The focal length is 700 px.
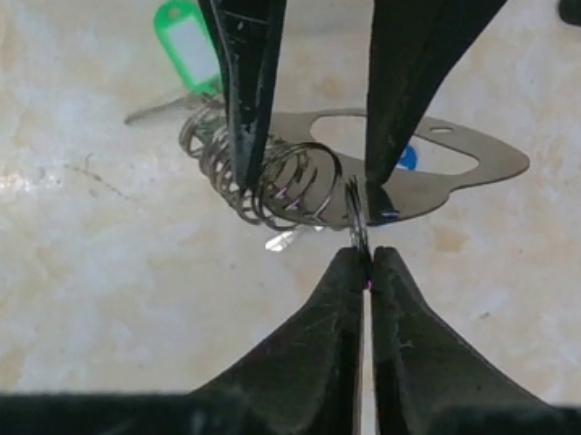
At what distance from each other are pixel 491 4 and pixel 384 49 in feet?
0.109

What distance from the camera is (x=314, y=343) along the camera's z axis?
0.093m

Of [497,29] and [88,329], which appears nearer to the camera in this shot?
[497,29]

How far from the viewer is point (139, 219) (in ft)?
1.177

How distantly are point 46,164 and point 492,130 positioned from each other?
0.225 metres

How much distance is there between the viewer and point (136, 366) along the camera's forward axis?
38.8cm

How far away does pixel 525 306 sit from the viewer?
416mm

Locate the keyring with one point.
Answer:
(298, 188)

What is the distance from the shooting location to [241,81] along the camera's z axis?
14.0cm

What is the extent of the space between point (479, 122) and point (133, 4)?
0.603 ft

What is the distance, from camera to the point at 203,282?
0.377 m

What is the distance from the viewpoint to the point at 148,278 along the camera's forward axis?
0.371m

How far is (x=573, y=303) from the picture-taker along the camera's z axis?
42.2 centimetres

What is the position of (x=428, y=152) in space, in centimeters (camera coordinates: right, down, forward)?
(7.4, -3.5, 36.6)

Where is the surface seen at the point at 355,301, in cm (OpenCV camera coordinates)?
(1.0, 1.3, 11.0)

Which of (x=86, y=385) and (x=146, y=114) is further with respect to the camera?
(x=86, y=385)

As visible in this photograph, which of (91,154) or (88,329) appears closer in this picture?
(91,154)

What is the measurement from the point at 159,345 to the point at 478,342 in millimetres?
185
